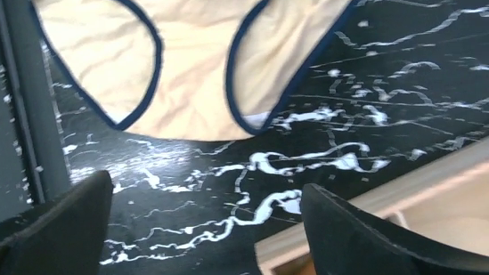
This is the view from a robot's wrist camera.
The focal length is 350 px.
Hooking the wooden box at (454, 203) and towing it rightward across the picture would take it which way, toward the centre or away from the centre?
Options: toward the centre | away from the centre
away from the centre
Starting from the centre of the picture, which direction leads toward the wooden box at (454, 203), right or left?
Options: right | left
right
